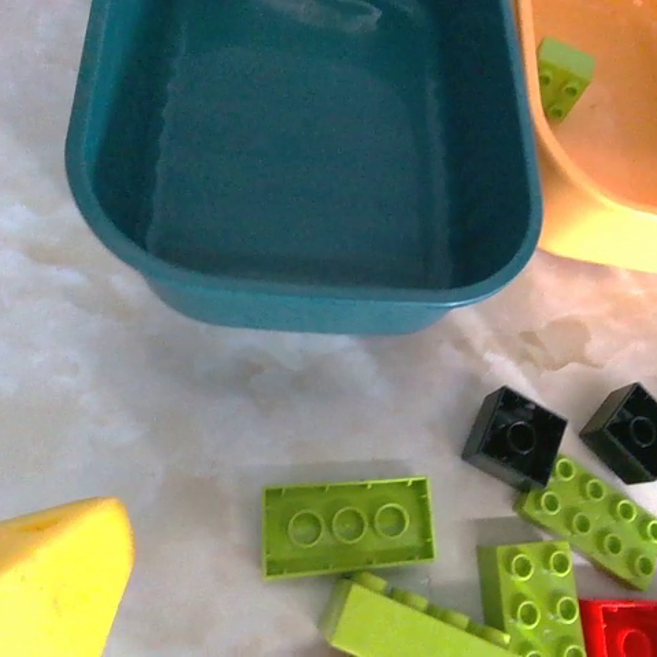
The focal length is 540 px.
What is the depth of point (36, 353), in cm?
20.2
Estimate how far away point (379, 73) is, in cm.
29.1
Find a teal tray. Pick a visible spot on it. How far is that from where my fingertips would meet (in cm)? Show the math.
Where the fingertips would meet: at (399, 529), depth ≈ 9.4 cm
Teal tray: at (308, 151), depth ≈ 26.2 cm
Forward = object depth - fingertip depth = 26.2 - 9.4 = 16.8 cm
Right of the fingertips ≈ -4.3 cm
Down from the fingertips ≈ -12.3 cm
Total distance = √(forward² + right² + down²) = √(16.8² + (-4.3)² + (-12.3)²) = 21.3 cm
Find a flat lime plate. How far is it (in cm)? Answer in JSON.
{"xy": [349, 524], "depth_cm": 20.0}
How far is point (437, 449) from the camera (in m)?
0.230
